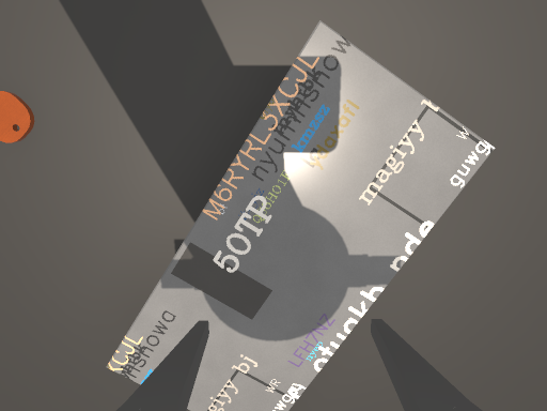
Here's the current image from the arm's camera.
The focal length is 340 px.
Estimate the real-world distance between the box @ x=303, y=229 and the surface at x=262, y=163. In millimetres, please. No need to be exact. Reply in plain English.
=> Straight-line distance, the box @ x=303, y=229 to the surface at x=262, y=163: 41 mm.
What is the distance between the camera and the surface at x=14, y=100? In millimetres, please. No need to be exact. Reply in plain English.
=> The image puts the surface at x=14, y=100 at a depth of 193 mm.
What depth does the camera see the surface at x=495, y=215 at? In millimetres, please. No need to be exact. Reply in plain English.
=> The scene depth at the surface at x=495, y=215 is 215 mm.
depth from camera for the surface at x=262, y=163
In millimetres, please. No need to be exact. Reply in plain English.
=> The camera is separated from the surface at x=262, y=163 by 172 mm.
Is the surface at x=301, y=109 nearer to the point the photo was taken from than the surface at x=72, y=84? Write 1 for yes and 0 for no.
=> 1
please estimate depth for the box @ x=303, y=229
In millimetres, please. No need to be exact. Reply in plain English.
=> The distance between the lens and the box @ x=303, y=229 is 180 mm.
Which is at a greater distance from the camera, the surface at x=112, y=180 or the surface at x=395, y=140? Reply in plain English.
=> Between the surface at x=112, y=180 and the surface at x=395, y=140, the one lying at greater depth is the surface at x=112, y=180.
